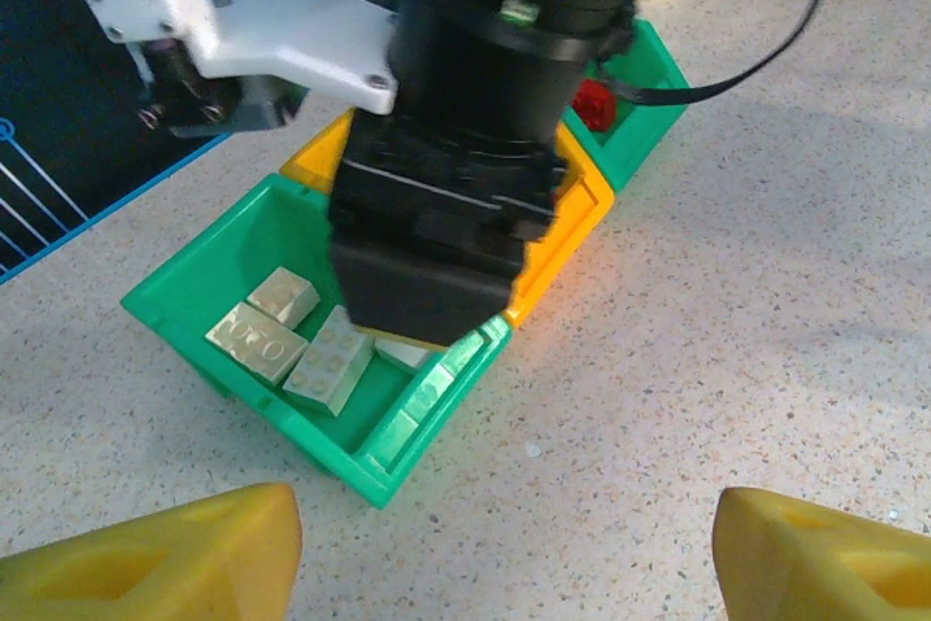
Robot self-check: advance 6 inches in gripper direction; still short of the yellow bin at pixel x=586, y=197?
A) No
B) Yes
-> B) Yes
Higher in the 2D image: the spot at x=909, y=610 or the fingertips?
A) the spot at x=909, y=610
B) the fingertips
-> B) the fingertips
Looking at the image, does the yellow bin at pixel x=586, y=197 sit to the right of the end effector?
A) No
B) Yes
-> B) Yes
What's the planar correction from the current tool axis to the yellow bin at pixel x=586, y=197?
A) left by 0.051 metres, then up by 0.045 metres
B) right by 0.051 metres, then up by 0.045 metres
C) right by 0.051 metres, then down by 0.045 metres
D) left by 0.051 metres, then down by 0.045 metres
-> C) right by 0.051 metres, then down by 0.045 metres
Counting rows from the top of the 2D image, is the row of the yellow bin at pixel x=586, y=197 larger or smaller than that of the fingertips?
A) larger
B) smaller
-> B) smaller
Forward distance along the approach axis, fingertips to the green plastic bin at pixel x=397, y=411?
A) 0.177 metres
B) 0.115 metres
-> A) 0.177 metres
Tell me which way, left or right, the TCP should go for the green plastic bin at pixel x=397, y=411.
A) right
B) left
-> B) left
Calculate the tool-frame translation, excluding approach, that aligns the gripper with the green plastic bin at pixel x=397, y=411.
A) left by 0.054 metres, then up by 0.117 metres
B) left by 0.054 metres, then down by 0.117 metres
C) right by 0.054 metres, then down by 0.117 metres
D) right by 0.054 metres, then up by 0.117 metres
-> B) left by 0.054 metres, then down by 0.117 metres
